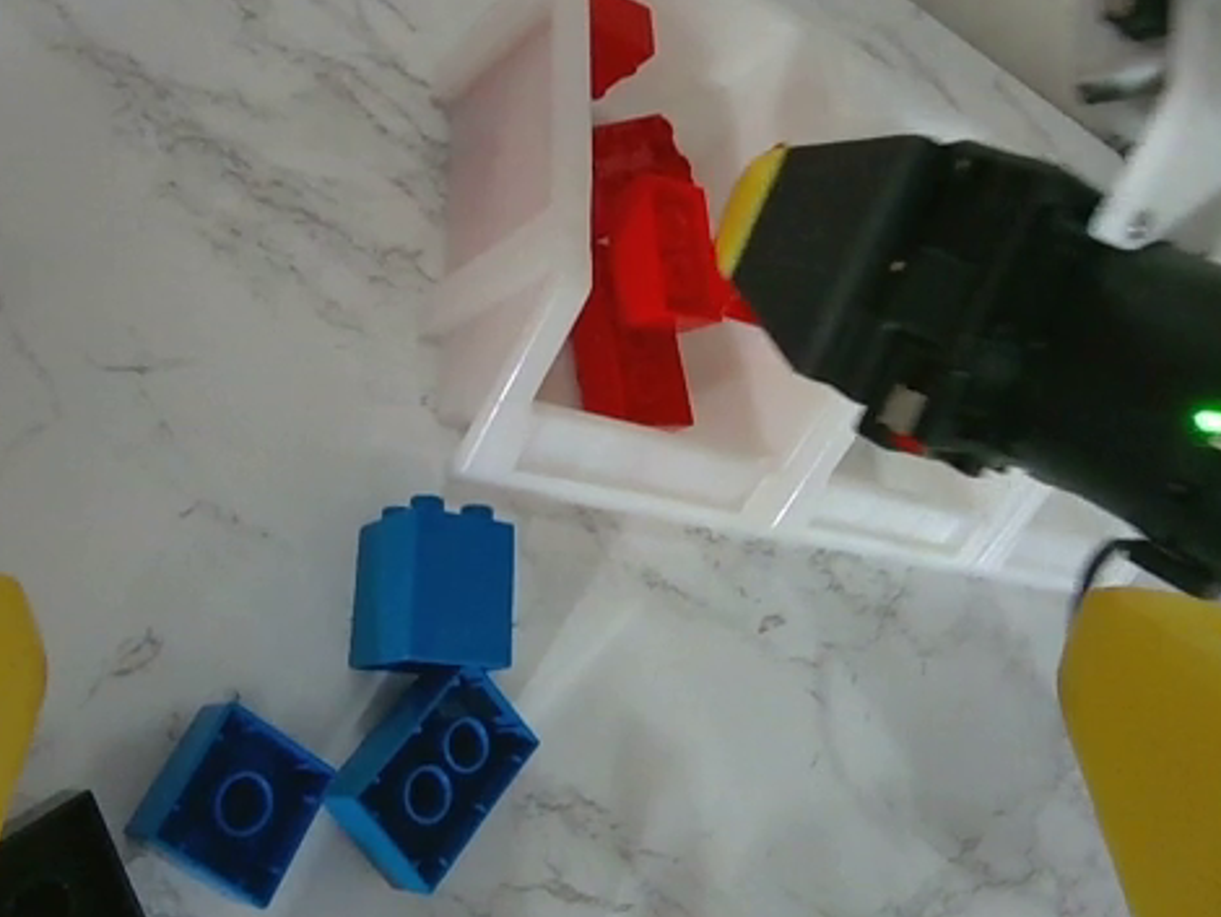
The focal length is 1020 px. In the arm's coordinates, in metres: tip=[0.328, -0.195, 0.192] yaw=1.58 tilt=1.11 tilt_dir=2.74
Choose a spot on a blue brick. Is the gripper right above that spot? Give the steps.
Blue brick: at (227, 809)
Spot straight below the gripper: (51, 725)
Offset right in the image ≈ 0.036 m
Offset up in the image ≈ -0.016 m
Image right, in the arm's axes = (cos(yaw), sin(yaw)) = (cos(1.58), sin(1.58)) = (-0.009, 1.000)
Image up, in the arm's axes = (-sin(yaw), cos(yaw)) = (-1.000, -0.009)
Move = offset right × image right + offset up × image up = 0.036 × (-0.009, 1.000) + (-0.016) × (-1.000, -0.009) = (0.016, 0.036) m
Target = tip + move = (0.328, -0.195) + (0.016, 0.036) = (0.344, -0.159) m
Length of the move = √(0.016² + 0.036²) = 0.039 m
Lined up (within 0.02 m)? 0.039 ≥ 0.02, so no
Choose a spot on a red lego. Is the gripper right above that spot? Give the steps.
Red lego: at (622, 24)
Spot straight below the gripper: (51, 725)
Offset right in the image ≈ 0.113 m
Offset up in the image ≈ 0.212 m
Image right, in the arm's axes = (cos(yaw), sin(yaw)) = (cos(1.58), sin(1.58)) = (-0.009, 1.000)
Image up, in the arm's axes = (-sin(yaw), cos(yaw)) = (-1.000, -0.009)
Move = offset right × image right + offset up × image up = 0.113 × (-0.009, 1.000) + 0.212 × (-1.000, -0.009) = (-0.213, 0.111) m
Target = tip + move = (0.328, -0.195) + (-0.213, 0.111) = (0.115, -0.084) m
Length of the move = √((-0.213)² + 0.111²) = 0.240 m
Lined up (within 0.02 m)? 0.240 ≥ 0.02, so no
